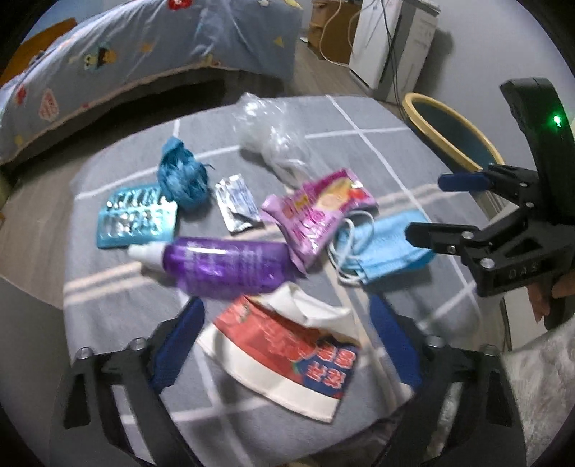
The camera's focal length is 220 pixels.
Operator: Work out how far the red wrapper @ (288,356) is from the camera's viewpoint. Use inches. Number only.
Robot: 4.8
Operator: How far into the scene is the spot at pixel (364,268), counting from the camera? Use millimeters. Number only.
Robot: 159
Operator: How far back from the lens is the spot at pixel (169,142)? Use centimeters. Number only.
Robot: 17.8
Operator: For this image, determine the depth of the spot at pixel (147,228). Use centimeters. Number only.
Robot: 16.7
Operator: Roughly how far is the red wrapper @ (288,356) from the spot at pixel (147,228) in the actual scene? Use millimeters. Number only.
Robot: 155
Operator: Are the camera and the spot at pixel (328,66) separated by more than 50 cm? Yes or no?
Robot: yes
